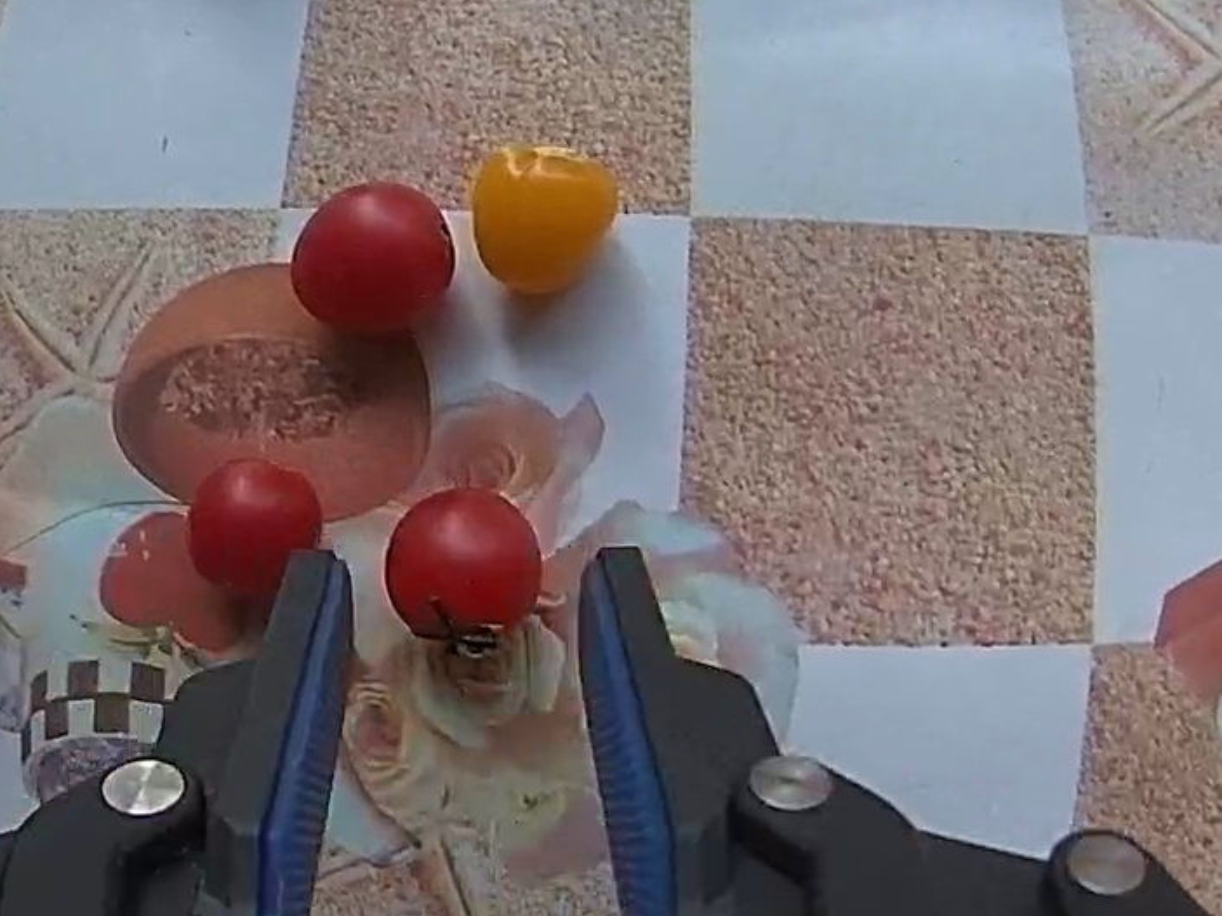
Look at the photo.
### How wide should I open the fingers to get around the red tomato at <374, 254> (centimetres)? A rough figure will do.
2 centimetres

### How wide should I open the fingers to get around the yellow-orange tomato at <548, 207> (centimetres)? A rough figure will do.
2 centimetres

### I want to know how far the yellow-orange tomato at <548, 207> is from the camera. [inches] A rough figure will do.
6 inches

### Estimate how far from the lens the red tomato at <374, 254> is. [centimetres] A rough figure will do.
15 centimetres

